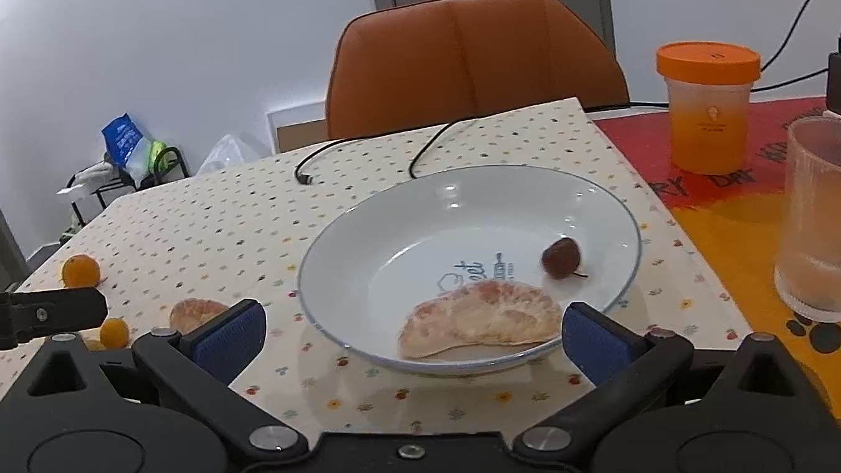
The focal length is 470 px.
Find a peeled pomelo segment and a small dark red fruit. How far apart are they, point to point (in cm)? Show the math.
Peeled pomelo segment: at (479, 321), depth ≈ 23.4 cm
Small dark red fruit: at (562, 258), depth ≈ 26.0 cm
Gap in the image plane ≈ 5.9 cm
Depth gap = 26.0 - 23.4 = 2.6 cm
Straight-line distance = sqrt(gap in the image plane^2 + depth gap^2) = sqrt(5.9^2 + 2.6^2) = 6.4 cm
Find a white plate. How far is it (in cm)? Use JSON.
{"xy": [374, 230], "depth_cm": 33.6}
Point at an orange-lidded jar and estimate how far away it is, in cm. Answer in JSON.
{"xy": [707, 106], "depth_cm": 33.0}
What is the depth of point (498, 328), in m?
0.228
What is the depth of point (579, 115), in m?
0.531
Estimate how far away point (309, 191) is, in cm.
48.7
